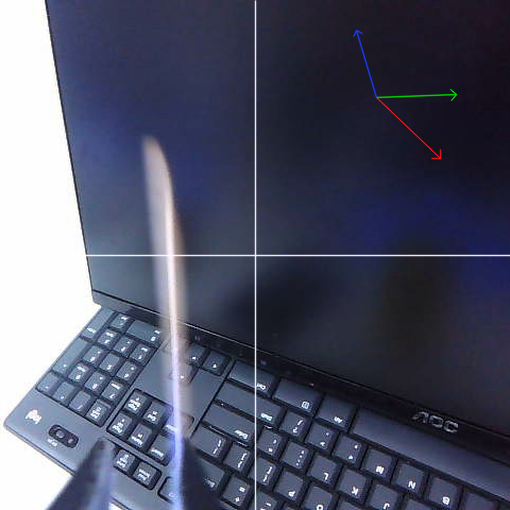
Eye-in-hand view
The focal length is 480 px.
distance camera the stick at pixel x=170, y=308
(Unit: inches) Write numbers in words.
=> fifteen inches
